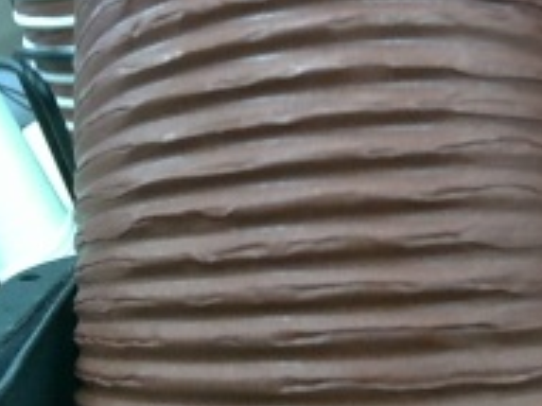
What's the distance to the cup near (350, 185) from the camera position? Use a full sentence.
The cup near (350, 185) is at a depth of 6.0 centimeters.
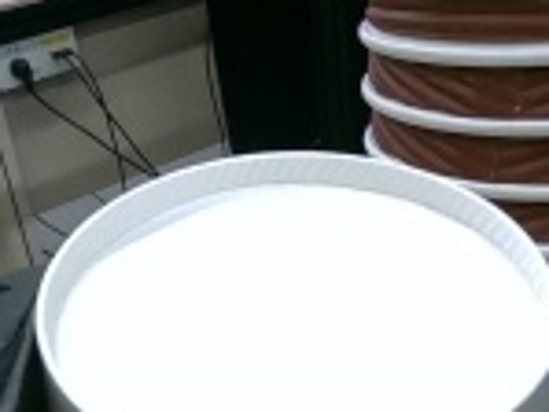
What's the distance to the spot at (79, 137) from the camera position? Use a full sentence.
The spot at (79, 137) is at a depth of 158.9 centimeters.
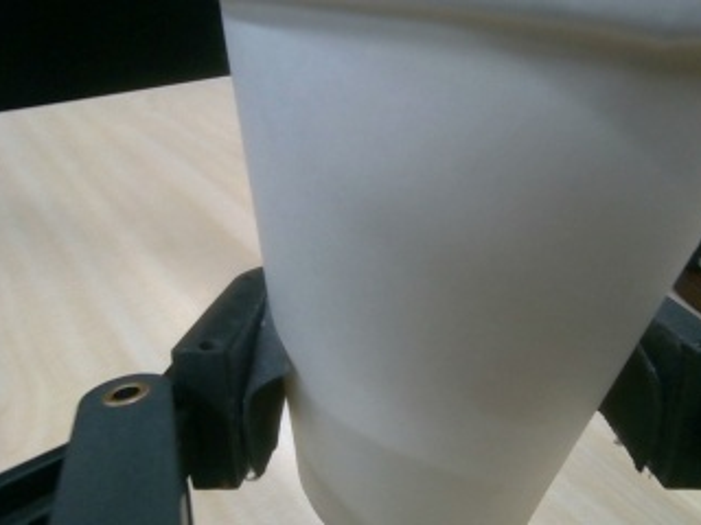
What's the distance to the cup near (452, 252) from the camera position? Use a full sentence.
The cup near (452, 252) is at a depth of 4.4 centimeters.
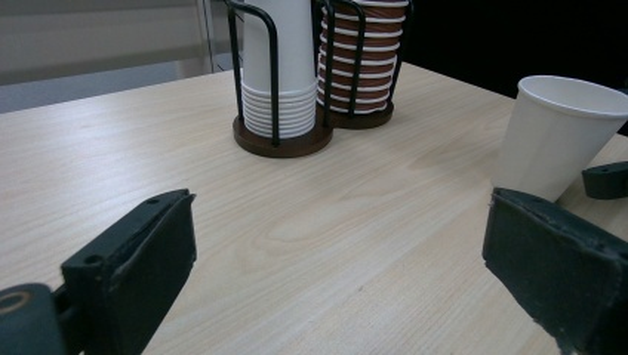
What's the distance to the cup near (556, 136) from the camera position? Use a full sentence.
The cup near (556, 136) is at a depth of 23.0 centimeters.
